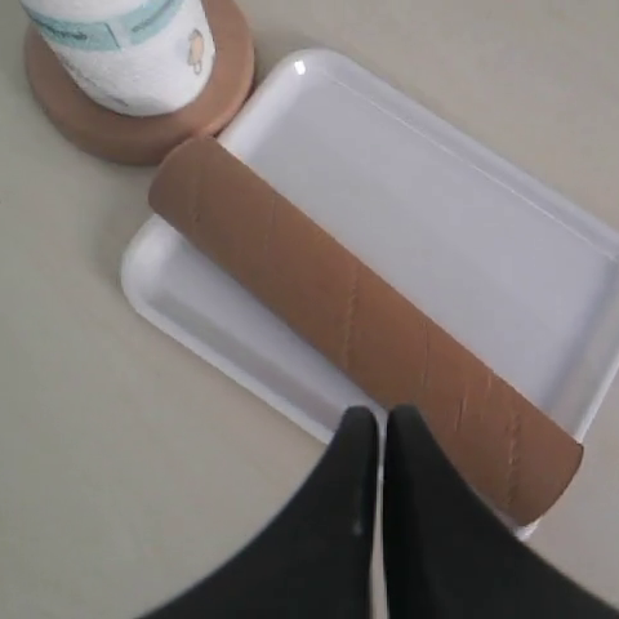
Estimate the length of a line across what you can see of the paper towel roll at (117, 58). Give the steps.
Actual size ≈ 7.8 cm
Edge pixels: (58, 58), (213, 58)
Apparent size = 213 − 58 = 155 px
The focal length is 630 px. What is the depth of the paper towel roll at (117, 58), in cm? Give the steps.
Depth = focal length × actual size / apparent size = 630 × 7.8 / 155 = 31.7 cm
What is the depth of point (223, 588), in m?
0.063
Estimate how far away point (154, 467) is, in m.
0.328
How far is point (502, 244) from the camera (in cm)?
38.9
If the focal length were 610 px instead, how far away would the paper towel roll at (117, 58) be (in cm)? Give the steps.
Depth = focal length × actual size / apparent size = 610 × 7.8 / 155 = 30.7 cm
